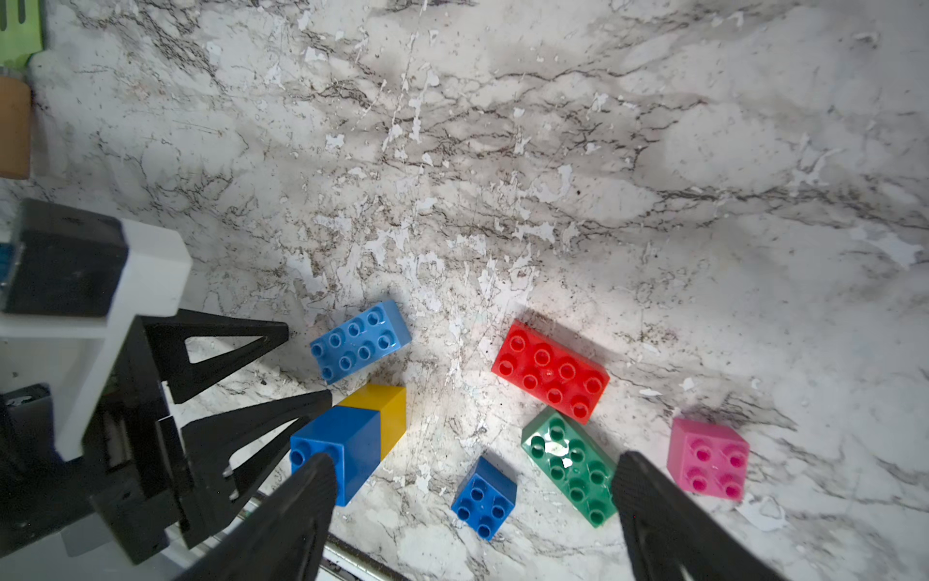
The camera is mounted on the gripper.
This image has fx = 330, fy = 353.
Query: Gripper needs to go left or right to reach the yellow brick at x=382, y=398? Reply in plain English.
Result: To reach the yellow brick at x=382, y=398, the hand has to go left.
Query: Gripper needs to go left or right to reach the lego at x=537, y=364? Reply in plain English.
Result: To reach the lego at x=537, y=364, the hand has to go right.
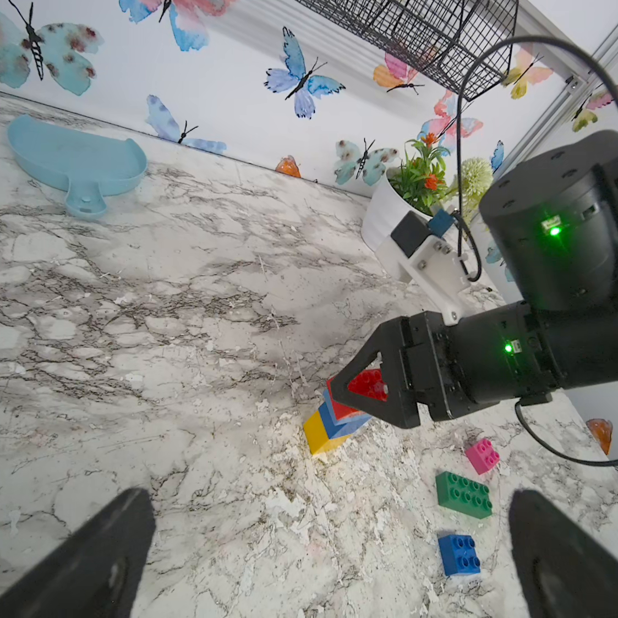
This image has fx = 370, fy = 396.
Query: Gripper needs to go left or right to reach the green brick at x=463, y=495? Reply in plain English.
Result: To reach the green brick at x=463, y=495, the hand has to go right.
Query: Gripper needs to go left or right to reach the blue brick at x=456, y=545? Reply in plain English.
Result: To reach the blue brick at x=456, y=545, the hand has to go right.
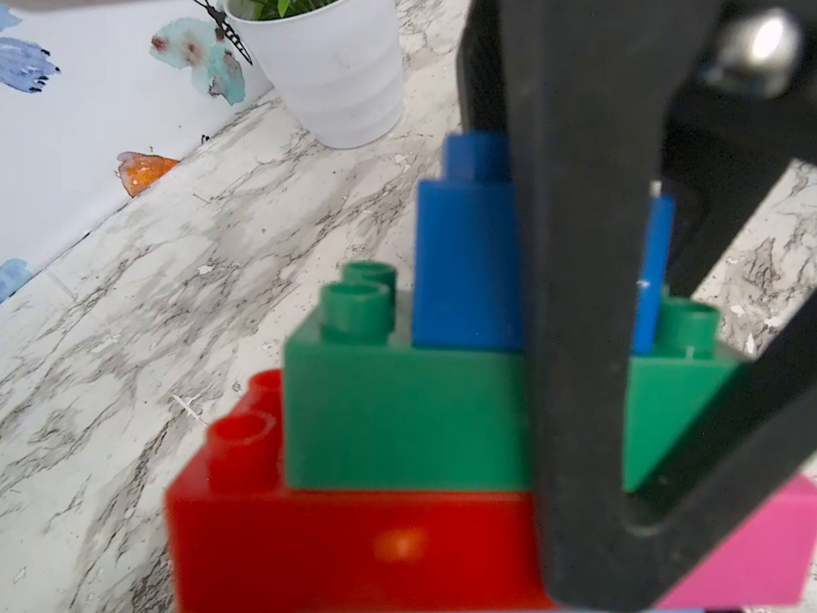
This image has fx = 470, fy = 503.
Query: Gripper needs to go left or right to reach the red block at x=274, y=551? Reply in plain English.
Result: To reach the red block at x=274, y=551, the hand has to go left.
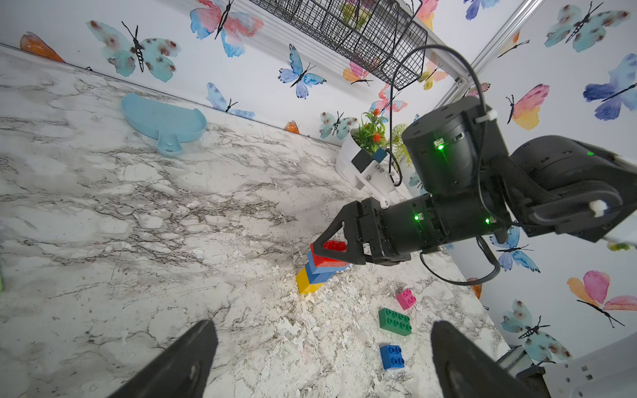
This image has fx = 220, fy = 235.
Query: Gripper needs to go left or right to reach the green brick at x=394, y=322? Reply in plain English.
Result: To reach the green brick at x=394, y=322, the hand has to go right.
